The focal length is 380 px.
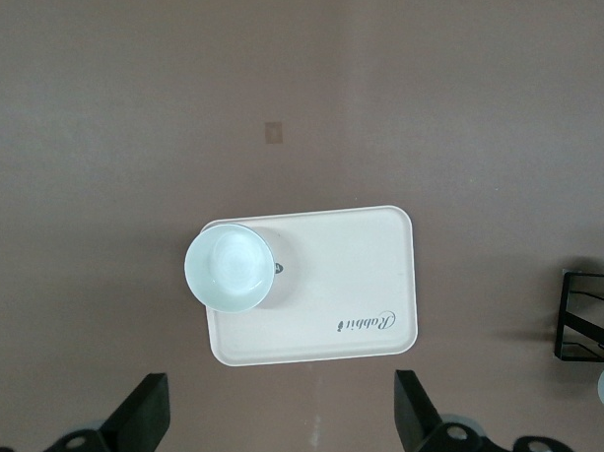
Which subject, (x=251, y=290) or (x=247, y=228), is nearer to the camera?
(x=247, y=228)

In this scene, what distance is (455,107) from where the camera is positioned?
0.529 meters

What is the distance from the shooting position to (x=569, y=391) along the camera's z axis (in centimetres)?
56.2

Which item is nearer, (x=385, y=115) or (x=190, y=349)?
(x=385, y=115)

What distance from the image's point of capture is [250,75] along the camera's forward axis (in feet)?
1.753

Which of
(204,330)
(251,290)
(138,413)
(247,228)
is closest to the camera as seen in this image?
(138,413)

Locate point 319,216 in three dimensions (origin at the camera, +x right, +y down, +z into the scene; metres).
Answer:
(0.025, -0.014, 0.548)

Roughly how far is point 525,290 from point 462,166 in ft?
0.676

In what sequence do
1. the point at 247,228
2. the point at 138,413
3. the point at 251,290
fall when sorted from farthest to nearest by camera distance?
1. the point at 251,290
2. the point at 247,228
3. the point at 138,413

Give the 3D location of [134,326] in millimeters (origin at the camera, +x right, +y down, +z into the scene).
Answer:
(-254, 152, 575)

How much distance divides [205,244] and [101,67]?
0.291 m

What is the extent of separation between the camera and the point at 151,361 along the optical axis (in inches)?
22.82

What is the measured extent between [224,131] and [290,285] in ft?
0.785

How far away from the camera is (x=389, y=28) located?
52.2cm

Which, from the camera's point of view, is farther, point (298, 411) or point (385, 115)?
point (298, 411)

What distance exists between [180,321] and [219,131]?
0.286m

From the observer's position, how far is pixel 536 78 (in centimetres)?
52.1

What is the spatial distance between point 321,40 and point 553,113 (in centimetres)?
33.7

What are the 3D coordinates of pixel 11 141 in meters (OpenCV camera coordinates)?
(-0.420, -0.122, 0.556)

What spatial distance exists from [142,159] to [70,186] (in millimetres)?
116

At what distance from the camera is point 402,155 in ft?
1.764

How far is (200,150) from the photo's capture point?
1.794ft

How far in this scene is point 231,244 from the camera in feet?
1.770
